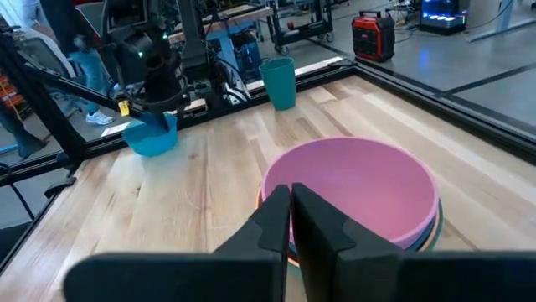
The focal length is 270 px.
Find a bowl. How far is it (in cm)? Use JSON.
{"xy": [151, 137], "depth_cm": 57.2}
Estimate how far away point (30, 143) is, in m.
2.926
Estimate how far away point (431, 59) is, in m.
2.609
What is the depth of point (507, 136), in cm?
35.7
